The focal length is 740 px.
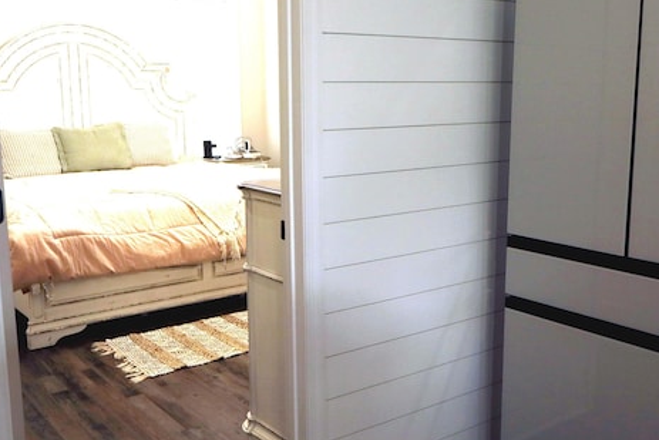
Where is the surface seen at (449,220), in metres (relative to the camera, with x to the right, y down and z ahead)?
(0.42, 0.00, 2.55)

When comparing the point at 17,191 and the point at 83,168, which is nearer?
the point at 17,191

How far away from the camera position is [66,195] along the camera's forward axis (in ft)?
14.7

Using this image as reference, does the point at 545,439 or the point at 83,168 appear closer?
the point at 545,439

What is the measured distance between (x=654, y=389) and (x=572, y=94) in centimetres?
92

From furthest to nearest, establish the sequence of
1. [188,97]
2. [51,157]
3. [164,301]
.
[188,97] > [51,157] > [164,301]

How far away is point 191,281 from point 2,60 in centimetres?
251

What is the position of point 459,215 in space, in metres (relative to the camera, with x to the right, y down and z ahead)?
(0.46, -0.02, 2.57)

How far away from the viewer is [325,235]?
2254 mm

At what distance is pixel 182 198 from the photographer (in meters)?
4.47

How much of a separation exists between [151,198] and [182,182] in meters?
0.48

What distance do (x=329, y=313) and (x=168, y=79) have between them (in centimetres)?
453

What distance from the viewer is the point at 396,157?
93.5 inches

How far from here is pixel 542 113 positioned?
236 centimetres

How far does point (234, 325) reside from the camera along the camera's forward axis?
429 cm

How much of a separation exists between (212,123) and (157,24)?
0.97 m

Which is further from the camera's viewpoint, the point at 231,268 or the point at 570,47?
the point at 231,268

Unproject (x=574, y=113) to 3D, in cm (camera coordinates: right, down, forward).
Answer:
(77, -34, 228)

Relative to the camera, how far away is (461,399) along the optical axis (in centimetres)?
270

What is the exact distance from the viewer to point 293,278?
89.3 inches

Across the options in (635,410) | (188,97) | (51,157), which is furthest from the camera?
(188,97)

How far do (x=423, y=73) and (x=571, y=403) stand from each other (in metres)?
1.18

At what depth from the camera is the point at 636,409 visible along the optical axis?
86.0 inches
